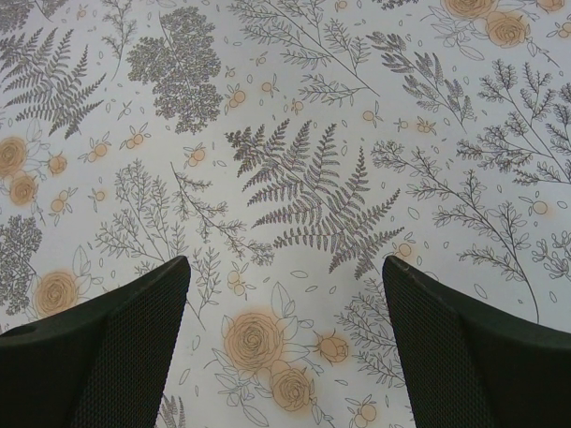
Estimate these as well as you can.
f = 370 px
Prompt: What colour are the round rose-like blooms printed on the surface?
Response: The round blooms are a pale orange or peach colour.

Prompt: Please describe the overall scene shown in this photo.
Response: The photo shows a pale surface covered with a botanical print of fern fronds, leafy sprigs and round blooms. Two dark, textured gripper fingers reach in from the lower corners. No separate objects are resting on the visible part of the surface.

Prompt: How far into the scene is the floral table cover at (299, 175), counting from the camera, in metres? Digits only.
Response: 0.28

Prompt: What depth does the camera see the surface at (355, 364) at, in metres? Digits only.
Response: 0.24

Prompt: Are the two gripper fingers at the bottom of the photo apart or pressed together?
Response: Apart

